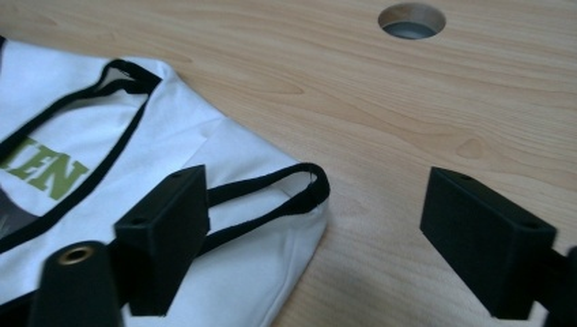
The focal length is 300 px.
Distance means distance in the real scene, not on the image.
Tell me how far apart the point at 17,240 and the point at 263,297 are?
130 millimetres

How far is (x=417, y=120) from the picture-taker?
0.174 m

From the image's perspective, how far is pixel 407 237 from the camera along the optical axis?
0.452ft

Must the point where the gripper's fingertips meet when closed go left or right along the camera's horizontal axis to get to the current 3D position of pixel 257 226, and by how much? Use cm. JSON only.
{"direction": "left", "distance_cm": 2.3}

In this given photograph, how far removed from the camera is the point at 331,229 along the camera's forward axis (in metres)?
0.145

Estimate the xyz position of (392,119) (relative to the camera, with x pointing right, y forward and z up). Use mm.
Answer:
(63, 177, 27)

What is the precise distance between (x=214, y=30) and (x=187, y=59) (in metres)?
0.040

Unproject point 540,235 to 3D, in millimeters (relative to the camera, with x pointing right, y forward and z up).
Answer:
(53, 61, -15)

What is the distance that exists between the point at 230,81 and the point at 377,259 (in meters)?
0.154

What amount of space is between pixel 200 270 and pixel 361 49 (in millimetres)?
181

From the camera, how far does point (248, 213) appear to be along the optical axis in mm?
150

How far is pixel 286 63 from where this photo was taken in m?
0.217

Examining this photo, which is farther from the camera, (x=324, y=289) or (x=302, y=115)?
(x=302, y=115)

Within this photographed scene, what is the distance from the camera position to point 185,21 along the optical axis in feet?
0.873

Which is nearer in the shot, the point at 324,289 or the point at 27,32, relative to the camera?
the point at 324,289

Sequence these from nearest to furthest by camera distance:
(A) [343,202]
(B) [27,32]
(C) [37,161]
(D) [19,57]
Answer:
(A) [343,202], (C) [37,161], (D) [19,57], (B) [27,32]

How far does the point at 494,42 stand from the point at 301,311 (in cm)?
21.4

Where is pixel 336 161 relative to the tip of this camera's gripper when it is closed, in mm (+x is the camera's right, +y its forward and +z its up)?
(19, 53, 10)

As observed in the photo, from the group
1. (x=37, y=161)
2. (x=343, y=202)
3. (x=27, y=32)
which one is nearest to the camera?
(x=343, y=202)

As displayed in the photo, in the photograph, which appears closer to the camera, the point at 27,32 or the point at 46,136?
the point at 46,136

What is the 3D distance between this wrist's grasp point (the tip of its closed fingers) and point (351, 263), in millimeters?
48

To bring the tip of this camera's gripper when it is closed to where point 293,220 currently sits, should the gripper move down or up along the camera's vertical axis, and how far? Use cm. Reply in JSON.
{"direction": "down", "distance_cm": 1.8}

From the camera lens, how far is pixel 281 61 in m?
0.218

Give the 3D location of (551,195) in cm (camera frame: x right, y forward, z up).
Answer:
(12.7, 14.0, -1.5)

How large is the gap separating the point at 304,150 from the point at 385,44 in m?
0.109

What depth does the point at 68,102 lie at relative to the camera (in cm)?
19.6

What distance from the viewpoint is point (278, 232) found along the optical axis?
0.141m
